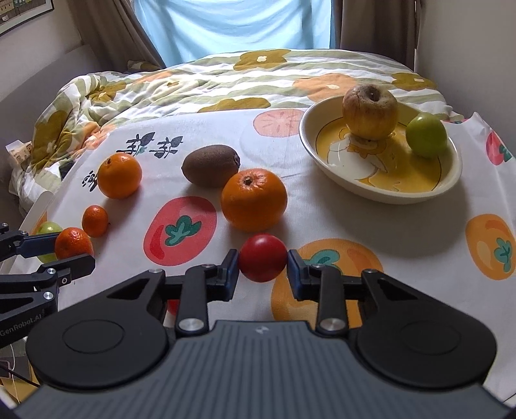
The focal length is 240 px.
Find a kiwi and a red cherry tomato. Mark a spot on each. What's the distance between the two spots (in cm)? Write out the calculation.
Kiwi: at (208, 166), depth ≈ 24.7 cm
Red cherry tomato: at (262, 258), depth ≈ 13.2 cm
Difference across the image ≈ 8.7 cm
Depth difference = 24.7 - 13.2 = 11.5 cm
Straight-line distance = √(difference across the image² + depth difference²) = √(8.7² + 11.5²) = 14.4 cm
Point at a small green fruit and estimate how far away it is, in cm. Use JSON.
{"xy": [425, 133], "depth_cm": 22.2}
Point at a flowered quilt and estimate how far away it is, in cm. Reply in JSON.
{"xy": [95, 103], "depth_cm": 92.6}
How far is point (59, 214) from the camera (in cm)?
27.4
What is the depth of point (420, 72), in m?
1.042
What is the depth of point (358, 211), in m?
0.220
